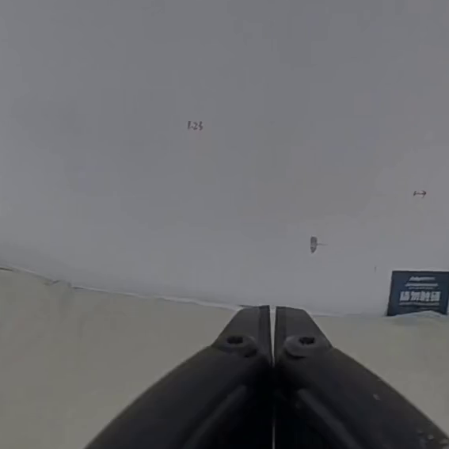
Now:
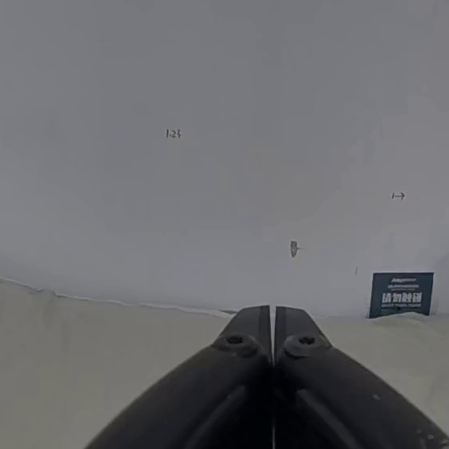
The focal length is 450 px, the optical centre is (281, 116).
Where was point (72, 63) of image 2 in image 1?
[92, 53]
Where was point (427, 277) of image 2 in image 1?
[445, 276]
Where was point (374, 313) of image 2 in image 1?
[392, 311]
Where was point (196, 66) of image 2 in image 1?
[219, 58]
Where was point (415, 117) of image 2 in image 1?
[438, 115]
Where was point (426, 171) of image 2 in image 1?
[447, 169]
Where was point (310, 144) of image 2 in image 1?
[332, 139]
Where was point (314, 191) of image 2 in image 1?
[335, 187]
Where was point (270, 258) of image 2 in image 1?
[289, 254]
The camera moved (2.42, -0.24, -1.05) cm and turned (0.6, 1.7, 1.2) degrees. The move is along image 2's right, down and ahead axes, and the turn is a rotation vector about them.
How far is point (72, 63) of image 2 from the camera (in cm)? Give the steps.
In image 1: (92, 53)
Lens distortion: too large to triangulate
Depth by eye ≈ 117.1 cm
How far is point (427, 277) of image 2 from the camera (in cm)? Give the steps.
In image 1: (445, 276)
Lens distortion: too large to triangulate
Depth by eye ≈ 117.2 cm
